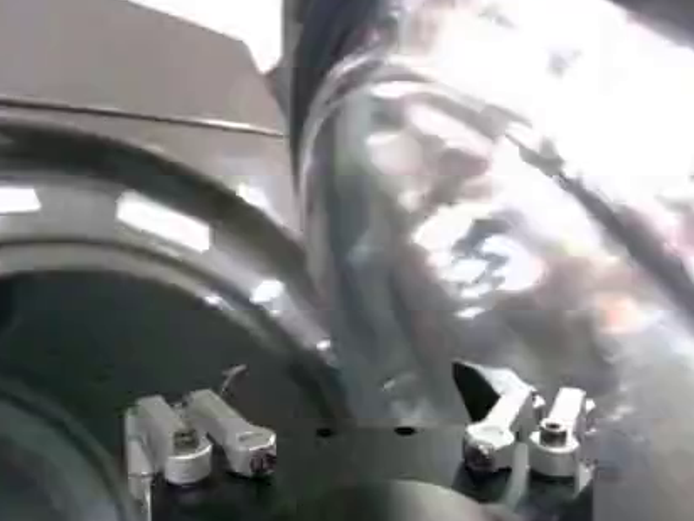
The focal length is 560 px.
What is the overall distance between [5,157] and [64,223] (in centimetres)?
5.4

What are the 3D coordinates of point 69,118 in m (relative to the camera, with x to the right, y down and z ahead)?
(-0.191, -0.097, 0.374)

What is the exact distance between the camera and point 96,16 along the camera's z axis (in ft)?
1.46

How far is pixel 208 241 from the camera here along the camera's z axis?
44.1cm

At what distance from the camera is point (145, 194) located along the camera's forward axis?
16.45 inches

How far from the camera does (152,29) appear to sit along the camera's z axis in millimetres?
491

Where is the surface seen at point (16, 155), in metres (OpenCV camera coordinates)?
(-0.215, -0.068, 0.352)

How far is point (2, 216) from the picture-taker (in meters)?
0.34

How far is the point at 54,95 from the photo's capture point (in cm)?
37.5

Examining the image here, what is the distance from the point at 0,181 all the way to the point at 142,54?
0.571ft

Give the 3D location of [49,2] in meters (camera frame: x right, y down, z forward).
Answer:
(-0.227, -0.197, 0.411)

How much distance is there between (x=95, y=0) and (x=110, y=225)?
0.20m

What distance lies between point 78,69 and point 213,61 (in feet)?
0.53

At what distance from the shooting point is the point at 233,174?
47.4 centimetres

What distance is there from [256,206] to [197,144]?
71mm

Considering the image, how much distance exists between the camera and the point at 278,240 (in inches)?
18.49

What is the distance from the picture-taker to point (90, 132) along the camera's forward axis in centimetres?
38.1
